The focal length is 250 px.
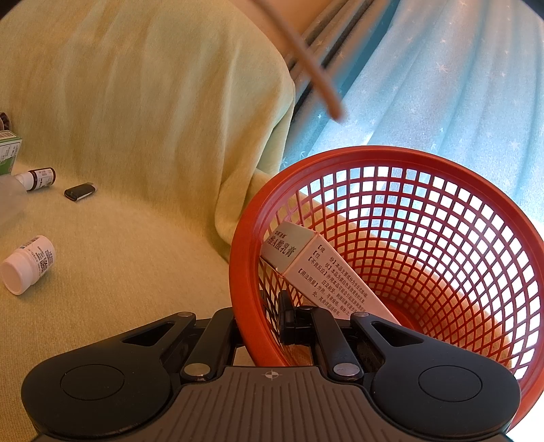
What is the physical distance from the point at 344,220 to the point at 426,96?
52.7cm

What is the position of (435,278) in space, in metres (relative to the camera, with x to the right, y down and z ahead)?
(0.156, 0.036, 0.218)

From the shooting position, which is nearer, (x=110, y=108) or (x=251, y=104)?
(x=110, y=108)

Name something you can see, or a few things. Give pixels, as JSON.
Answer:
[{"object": "small dark bottle", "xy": [39, 179]}, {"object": "white medicine box", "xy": [323, 272]}, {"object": "green box", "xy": [9, 150]}, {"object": "white pill bottle", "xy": [27, 264]}]

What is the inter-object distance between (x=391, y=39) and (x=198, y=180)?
0.612 metres

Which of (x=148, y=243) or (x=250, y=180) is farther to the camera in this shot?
(x=250, y=180)

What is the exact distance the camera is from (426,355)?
0.060m

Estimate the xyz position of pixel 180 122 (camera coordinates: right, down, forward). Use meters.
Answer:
(-0.157, -0.193, 0.361)

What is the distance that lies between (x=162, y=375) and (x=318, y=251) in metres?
0.098

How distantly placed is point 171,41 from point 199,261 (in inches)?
14.43

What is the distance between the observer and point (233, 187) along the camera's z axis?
0.466 meters

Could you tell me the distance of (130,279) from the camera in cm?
24.3

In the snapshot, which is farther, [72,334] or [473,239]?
[473,239]

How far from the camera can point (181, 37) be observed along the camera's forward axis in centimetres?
29.0

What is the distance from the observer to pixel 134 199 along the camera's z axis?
38.1cm

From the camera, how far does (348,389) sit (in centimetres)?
5.1

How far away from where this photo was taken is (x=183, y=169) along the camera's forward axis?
40.6cm

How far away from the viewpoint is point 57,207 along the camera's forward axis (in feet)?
0.821
